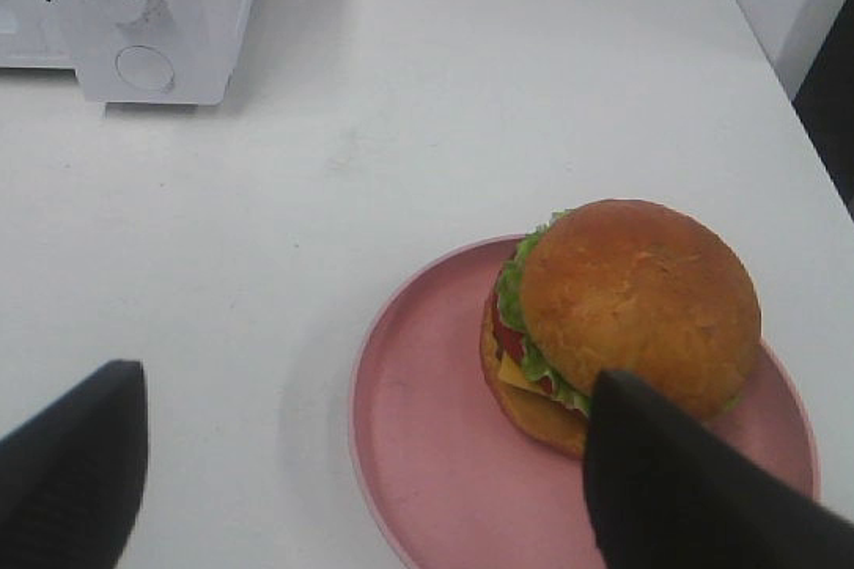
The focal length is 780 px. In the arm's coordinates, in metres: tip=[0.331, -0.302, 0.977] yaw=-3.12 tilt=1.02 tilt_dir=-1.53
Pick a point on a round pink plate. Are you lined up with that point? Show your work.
Round pink plate: at (422, 404)
Going straight down, the gripper lands: below the picture
Offset right in the picture ≈ 0.021 m
Offset up in the picture ≈ 0.113 m
Picture right, in the arm's axes = (cos(yaw), sin(yaw)) = (cos(-3.12), sin(-3.12)) = (-1.000, -0.022)
Picture up, in the arm's axes = (-sin(yaw), cos(yaw)) = (0.022, -1.000)
Move = offset right · picture right + offset up · picture up = 0.021 · (-1.000, -0.022) + 0.113 · (0.022, -1.000) = (-0.019, -0.113) m
Target = tip + move = (0.331, -0.302) + (-0.019, -0.113) = (0.312, -0.415) m
Length of the move = √((-0.019)² + (-0.113)²) = 0.115 m
Lined up (within 0.02 m)? 0.115 ≥ 0.02, so no
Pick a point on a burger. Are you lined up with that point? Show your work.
Burger: at (634, 301)
Going straight down, the gripper lands: below the picture
Offset right in the picture ≈ 0.101 m
Offset up in the picture ≈ 0.113 m
Picture right, in the arm's axes = (cos(yaw), sin(yaw)) = (cos(-3.12), sin(-3.12)) = (-1.000, -0.022)
Picture up, in the arm's axes = (-sin(yaw), cos(yaw)) = (0.022, -1.000)
Move = offset right · picture right + offset up · picture up = 0.101 · (-1.000, -0.022) + 0.113 · (0.022, -1.000) = (-0.099, -0.115) m
Target = tip + move = (0.331, -0.302) + (-0.099, -0.115) = (0.232, -0.417) m
Length of the move = √((-0.099)² + (-0.115)²) = 0.152 m
Lined up (within 0.02 m)? 0.152 ≥ 0.02, so no
